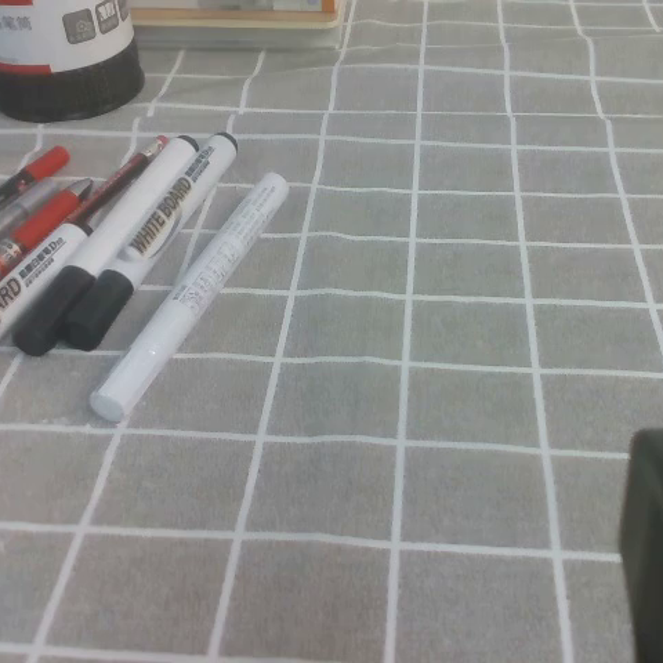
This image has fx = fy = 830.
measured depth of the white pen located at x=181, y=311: 33 centimeters.
